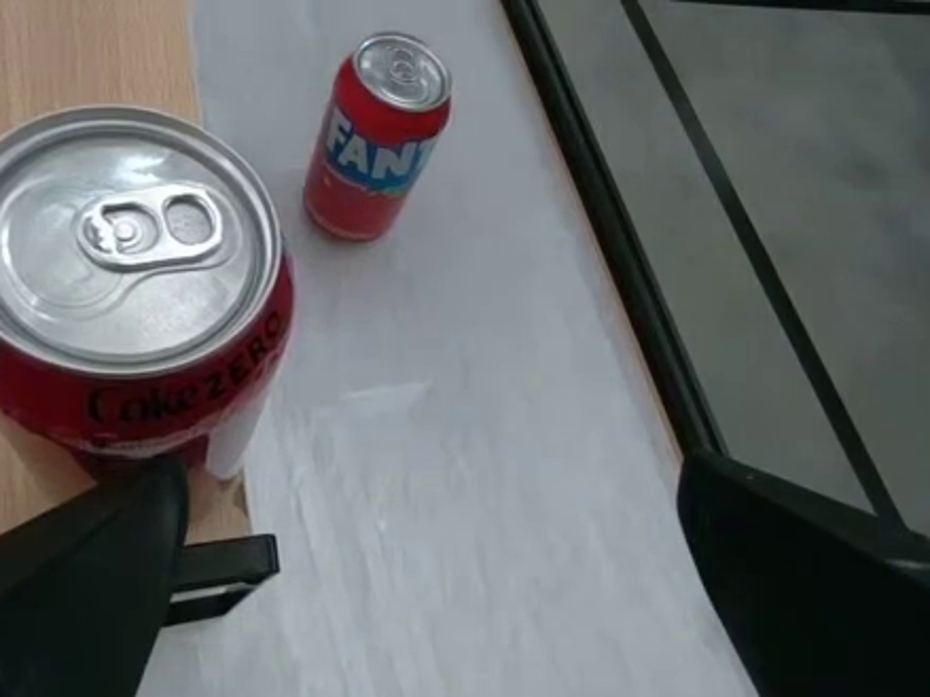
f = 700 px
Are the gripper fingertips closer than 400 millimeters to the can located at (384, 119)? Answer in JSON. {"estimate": true}
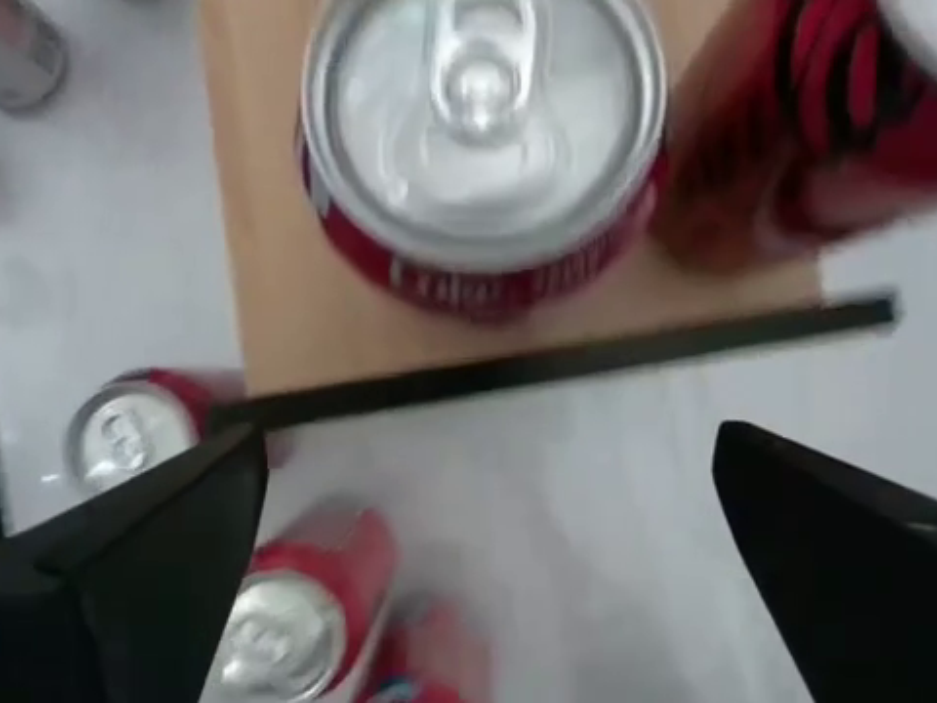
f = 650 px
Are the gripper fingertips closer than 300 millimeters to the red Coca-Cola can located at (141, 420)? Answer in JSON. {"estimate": true}
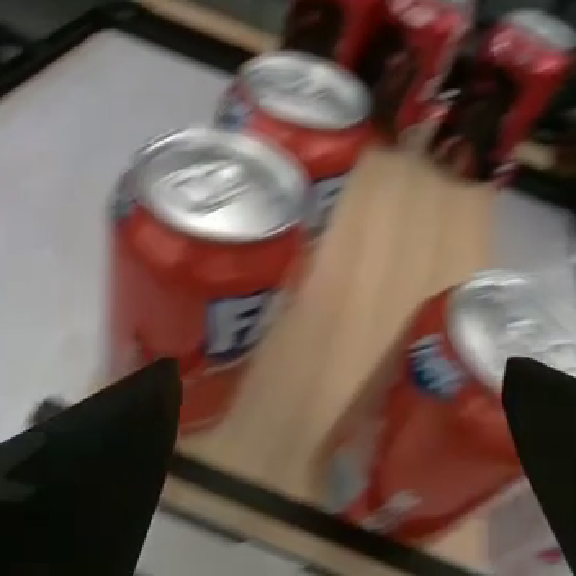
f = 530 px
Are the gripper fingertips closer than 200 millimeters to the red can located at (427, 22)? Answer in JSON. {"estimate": false}
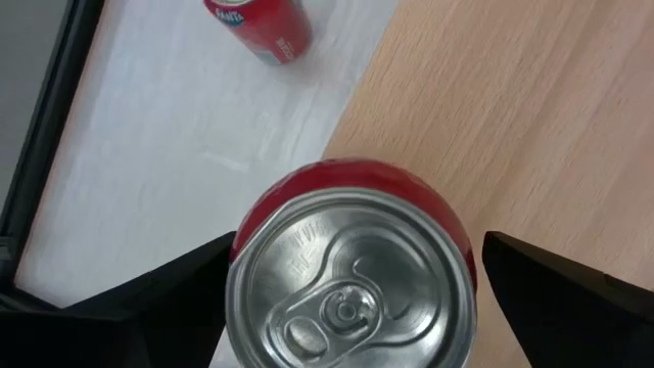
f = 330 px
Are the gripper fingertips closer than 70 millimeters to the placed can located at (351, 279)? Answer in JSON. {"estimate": true}
